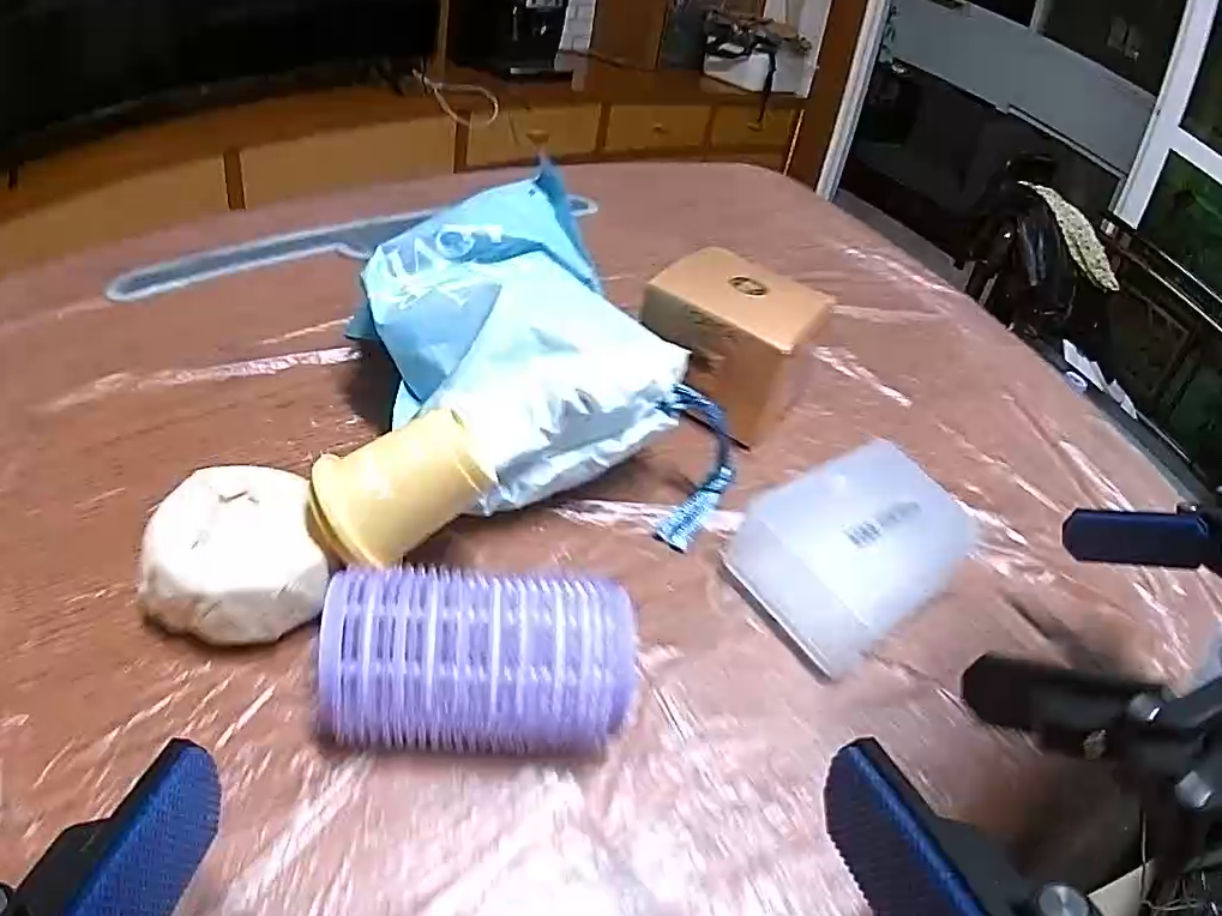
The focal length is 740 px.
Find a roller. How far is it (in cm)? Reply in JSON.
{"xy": [476, 661], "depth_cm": 15.8}
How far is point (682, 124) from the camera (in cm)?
196.4
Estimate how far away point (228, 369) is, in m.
0.265
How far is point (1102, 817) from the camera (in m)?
0.172
